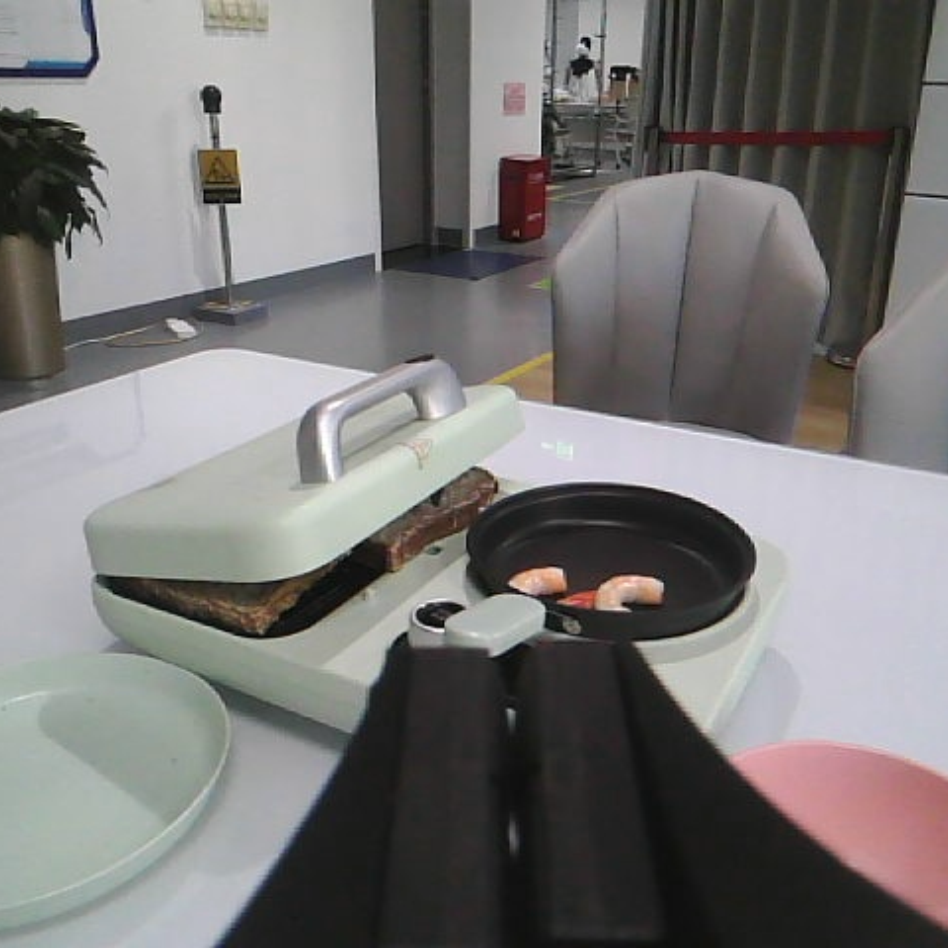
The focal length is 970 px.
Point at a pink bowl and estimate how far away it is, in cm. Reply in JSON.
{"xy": [895, 820], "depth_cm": 40.4}
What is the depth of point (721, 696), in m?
0.454
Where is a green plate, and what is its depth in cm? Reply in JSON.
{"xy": [26, 789], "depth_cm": 47.0}
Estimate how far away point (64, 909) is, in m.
0.397
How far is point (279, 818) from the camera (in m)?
0.455
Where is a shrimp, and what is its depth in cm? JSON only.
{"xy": [644, 591], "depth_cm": 53.0}
